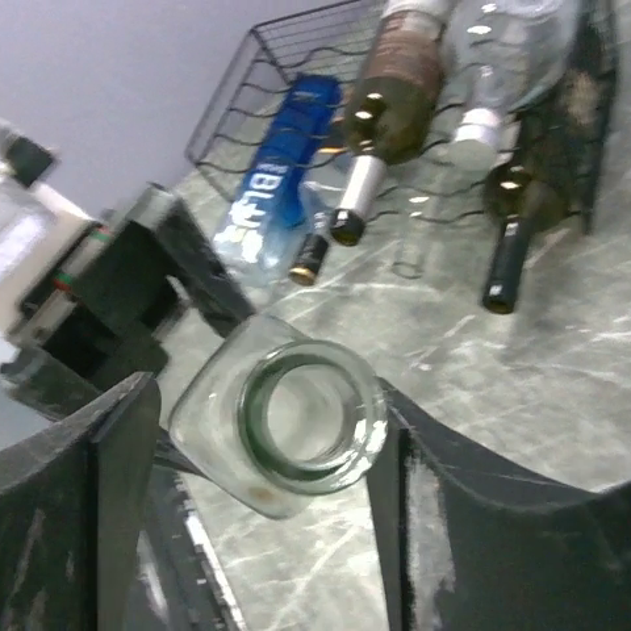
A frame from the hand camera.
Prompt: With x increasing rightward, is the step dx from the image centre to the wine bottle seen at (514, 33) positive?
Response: Yes

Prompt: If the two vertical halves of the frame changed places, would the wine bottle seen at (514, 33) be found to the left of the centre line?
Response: Yes

